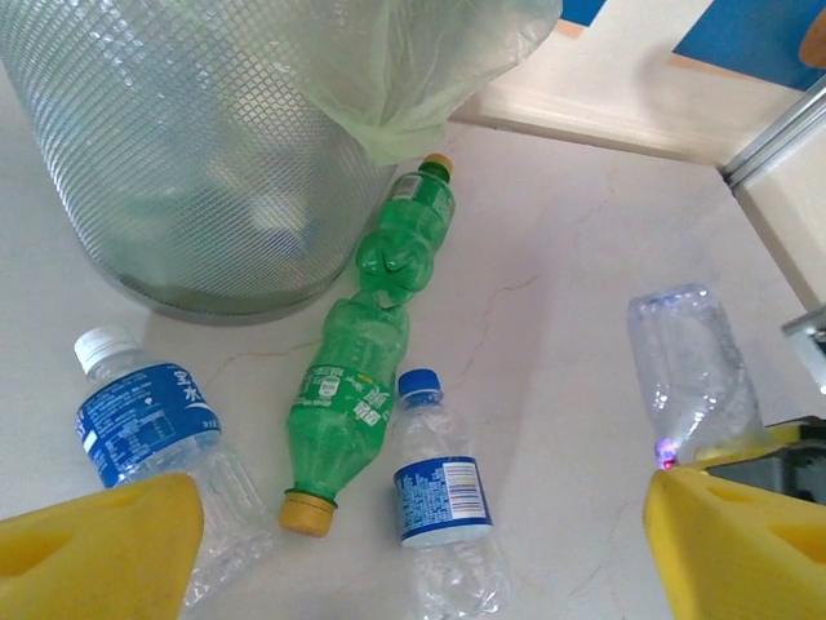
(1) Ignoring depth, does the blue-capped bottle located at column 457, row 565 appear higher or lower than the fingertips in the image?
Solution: lower
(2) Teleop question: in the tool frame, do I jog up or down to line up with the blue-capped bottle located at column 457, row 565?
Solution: down
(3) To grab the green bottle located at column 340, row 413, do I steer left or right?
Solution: left
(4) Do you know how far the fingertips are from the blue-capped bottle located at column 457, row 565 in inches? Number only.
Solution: 8.9
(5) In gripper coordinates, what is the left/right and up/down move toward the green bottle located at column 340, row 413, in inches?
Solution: 1.8 left, then 4.5 down
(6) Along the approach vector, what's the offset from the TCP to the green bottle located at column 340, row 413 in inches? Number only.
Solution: 6.9
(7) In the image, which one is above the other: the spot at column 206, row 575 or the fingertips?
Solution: the fingertips
